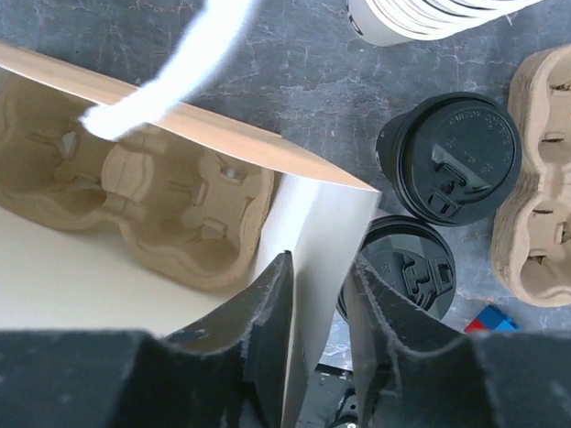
estimated depth of point column 334, row 353: 40.6 cm
distance camera to point column 181, row 201: 29.4 cm
distance the cardboard cup carrier at column 129, row 192 to point column 75, row 167: 6.0 cm
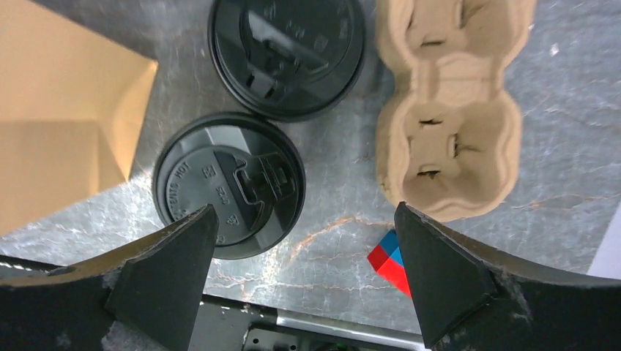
estimated depth of point column 581, row 123: 32.6 cm
distance camera to the takeout coffee at column 228, row 194: 18.1 cm
distance point column 83, row 110 to the takeout coffee at column 228, row 194: 11.2 cm
